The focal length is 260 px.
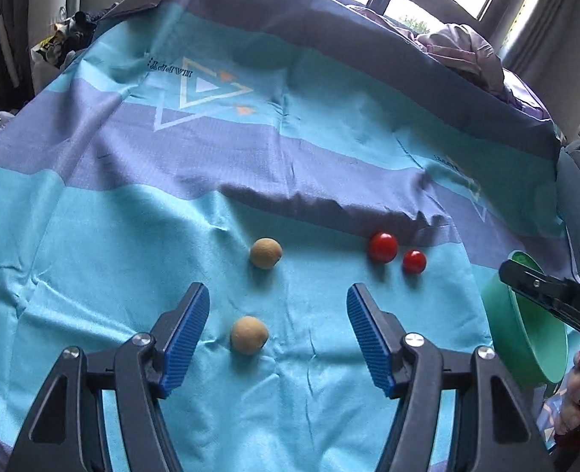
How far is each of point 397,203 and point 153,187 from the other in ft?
0.877

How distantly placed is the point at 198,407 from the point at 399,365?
11.2 centimetres

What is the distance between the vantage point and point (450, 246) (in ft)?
0.934

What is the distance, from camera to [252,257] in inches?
8.32

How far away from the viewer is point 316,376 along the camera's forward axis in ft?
0.590

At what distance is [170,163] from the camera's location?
249 mm

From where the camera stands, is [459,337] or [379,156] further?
[379,156]

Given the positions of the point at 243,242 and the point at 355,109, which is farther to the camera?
the point at 355,109

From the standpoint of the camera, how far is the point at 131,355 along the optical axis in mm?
65

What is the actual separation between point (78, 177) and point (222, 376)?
9.12 inches

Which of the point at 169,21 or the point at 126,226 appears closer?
the point at 126,226

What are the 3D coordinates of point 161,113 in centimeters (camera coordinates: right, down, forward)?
(-16.9, -16.0, 28.9)

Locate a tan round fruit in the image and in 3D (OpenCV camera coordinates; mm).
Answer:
(249, 335), at (-26, 67, 165)

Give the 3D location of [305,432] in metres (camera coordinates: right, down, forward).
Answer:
(0.012, 0.141, 0.149)

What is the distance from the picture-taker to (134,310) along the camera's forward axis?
157mm

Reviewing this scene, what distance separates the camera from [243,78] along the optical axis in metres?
0.391

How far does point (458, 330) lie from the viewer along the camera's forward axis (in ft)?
0.770

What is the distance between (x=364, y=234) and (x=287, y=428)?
20.3cm
